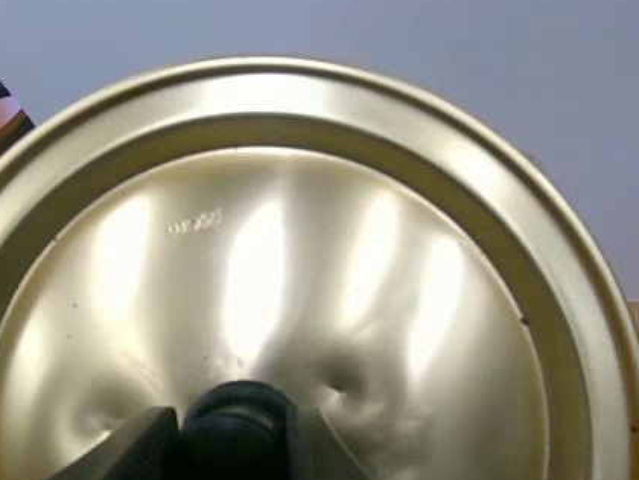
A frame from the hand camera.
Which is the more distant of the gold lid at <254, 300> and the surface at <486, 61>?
The surface at <486, 61>
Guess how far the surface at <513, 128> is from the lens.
~46.6 cm
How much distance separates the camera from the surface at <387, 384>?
~14.1 cm
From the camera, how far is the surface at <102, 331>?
~14.6 cm
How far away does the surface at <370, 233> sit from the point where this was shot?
~14.7 cm
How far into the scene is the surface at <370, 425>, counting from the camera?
~13.8 cm
